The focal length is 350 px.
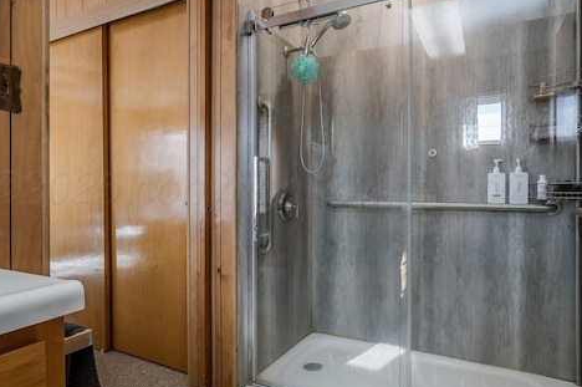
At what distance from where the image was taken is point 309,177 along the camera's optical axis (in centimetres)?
223

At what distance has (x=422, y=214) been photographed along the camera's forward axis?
2053 mm

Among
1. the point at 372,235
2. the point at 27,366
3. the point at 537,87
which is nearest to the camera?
the point at 27,366

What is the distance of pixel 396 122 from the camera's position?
2.06 metres

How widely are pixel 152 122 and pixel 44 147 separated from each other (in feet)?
3.63

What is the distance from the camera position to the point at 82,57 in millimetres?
2331

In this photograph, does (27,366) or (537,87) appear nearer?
(27,366)

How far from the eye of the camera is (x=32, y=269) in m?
1.03

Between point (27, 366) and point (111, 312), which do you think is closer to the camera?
point (27, 366)

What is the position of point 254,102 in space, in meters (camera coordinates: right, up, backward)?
(-0.18, 0.47, -1.82)

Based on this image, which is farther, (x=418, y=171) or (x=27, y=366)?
(x=418, y=171)

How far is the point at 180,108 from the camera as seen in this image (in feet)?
6.63

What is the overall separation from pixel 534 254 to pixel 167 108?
85.4 inches

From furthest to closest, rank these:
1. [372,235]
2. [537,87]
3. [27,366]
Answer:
[372,235] → [537,87] → [27,366]

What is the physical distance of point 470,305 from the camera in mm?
1951

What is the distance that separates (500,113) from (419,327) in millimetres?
1300

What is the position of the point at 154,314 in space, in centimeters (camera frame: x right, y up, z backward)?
(-81, -72, -215)

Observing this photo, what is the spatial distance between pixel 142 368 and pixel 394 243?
1.64m

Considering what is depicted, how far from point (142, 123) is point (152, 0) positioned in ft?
2.26

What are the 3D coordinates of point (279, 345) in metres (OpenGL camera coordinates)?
(-0.06, -0.87, -2.04)

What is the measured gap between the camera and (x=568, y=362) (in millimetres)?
1718

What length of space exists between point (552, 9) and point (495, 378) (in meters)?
1.91

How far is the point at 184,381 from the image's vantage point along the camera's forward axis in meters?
1.95
